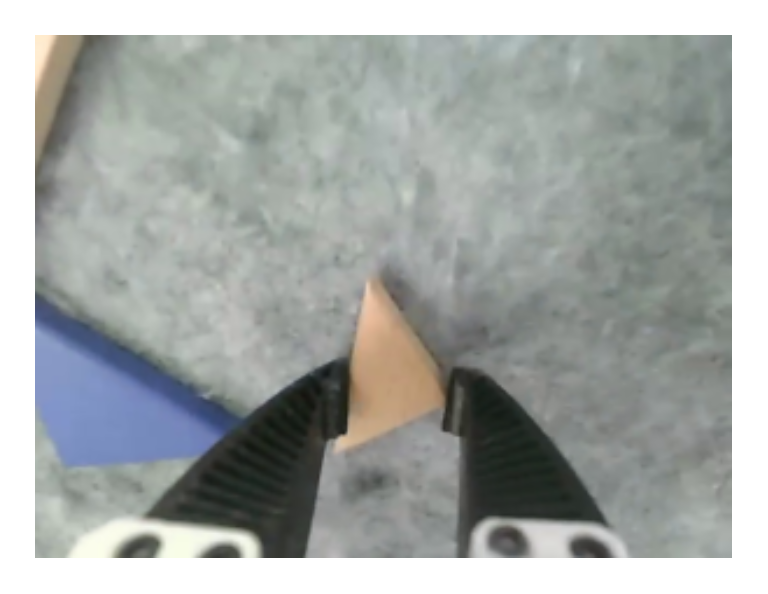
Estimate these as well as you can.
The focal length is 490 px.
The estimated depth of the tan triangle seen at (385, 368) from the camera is 0.125 metres.
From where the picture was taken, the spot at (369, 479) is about 0.144 metres away.
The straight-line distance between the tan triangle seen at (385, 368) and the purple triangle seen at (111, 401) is 0.069 metres.
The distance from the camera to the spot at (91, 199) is 0.109 metres.
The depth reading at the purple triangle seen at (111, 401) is 0.125 metres.
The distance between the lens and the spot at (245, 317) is 0.122 metres.
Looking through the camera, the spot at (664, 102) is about 0.108 metres away.
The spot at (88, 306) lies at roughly 0.119 metres from the camera.
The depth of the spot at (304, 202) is 0.111 metres.
